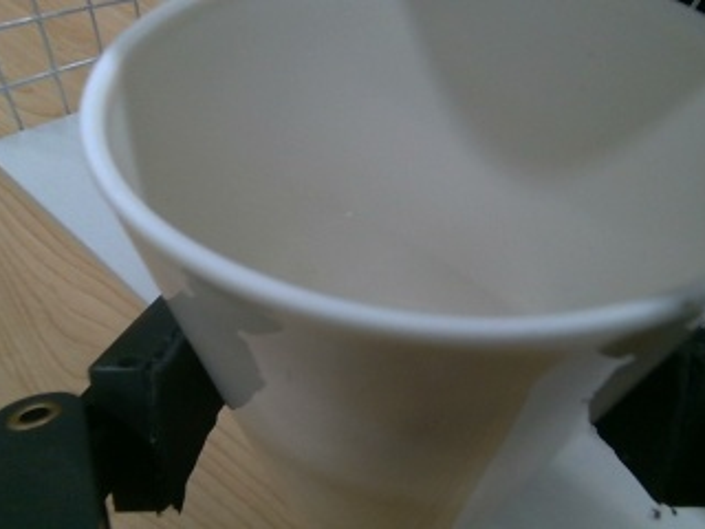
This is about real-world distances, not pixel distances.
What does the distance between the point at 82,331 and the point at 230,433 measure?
2.87 inches

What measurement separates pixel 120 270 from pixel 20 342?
0.145 feet

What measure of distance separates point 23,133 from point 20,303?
97 mm

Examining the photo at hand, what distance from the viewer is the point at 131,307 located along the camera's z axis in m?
0.196

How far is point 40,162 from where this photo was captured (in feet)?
0.732

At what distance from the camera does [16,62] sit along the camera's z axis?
30.5 cm

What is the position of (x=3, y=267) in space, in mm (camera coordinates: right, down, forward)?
(-147, 1, 200)

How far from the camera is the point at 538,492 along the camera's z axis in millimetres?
153

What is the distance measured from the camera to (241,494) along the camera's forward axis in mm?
155

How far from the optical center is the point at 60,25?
0.345 metres

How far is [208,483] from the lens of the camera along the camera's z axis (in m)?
0.156

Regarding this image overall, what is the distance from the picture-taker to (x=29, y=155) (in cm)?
22.5

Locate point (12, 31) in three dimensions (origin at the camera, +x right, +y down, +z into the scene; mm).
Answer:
(-236, -161, 329)

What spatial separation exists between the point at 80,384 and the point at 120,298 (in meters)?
0.040

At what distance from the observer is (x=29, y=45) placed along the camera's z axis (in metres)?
0.321

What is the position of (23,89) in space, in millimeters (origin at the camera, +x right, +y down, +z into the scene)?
(-199, -106, 286)
